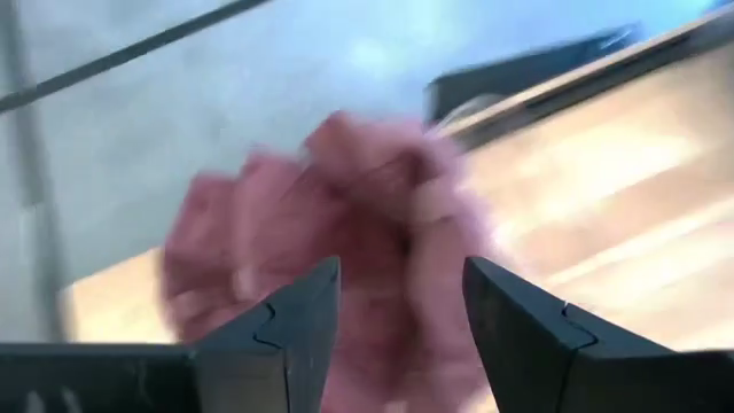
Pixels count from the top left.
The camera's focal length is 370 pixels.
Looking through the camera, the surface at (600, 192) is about 0.4 m away.
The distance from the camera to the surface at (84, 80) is 1.5 m.
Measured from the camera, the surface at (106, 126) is 1.4 m away.
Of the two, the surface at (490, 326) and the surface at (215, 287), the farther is the surface at (215, 287).
